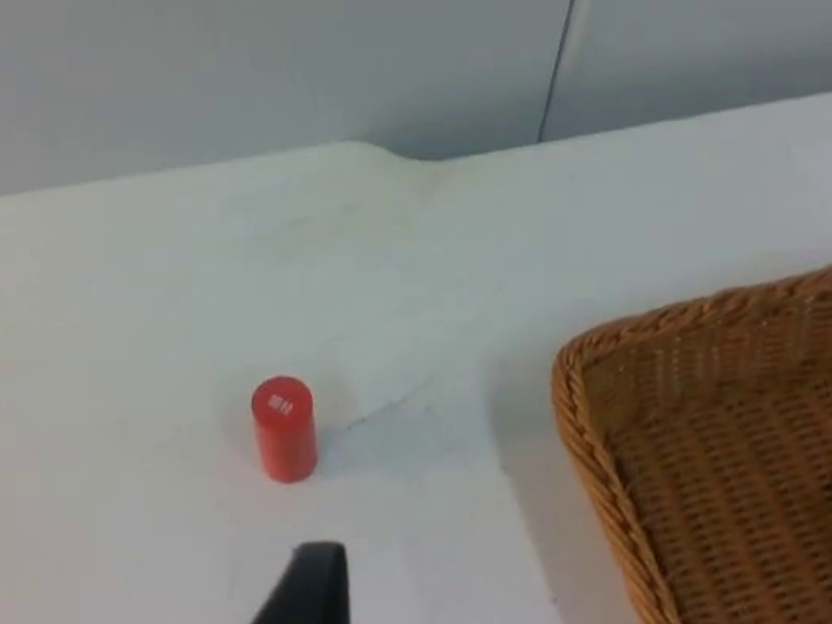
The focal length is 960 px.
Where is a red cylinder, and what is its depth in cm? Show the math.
Position in the image: (283, 428)
Edge pixels: (255, 434), (315, 424)
Size in the image = √((315 − 255)² + (434 − 424)²) = 61 px
True size ≈ 2.9 cm
Distance from the camera = focal length × true size / size in the image = 960 × 2.9 / 61 = 45.6 cm
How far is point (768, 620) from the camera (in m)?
0.460
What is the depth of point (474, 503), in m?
0.494
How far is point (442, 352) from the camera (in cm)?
54.2
